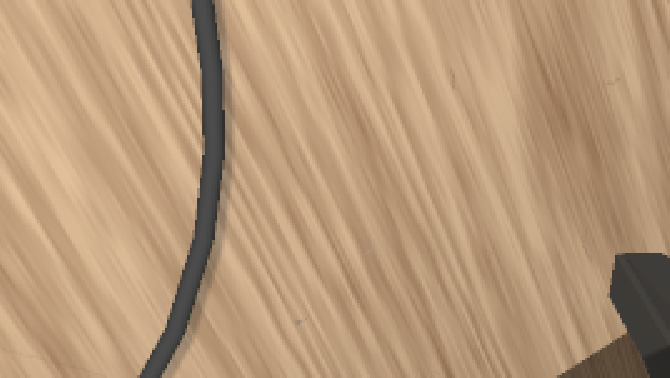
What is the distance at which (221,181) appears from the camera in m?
0.290

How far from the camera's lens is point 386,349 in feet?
1.117

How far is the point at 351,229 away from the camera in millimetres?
318

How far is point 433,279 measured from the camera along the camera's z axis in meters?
0.337

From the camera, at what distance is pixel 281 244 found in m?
0.311
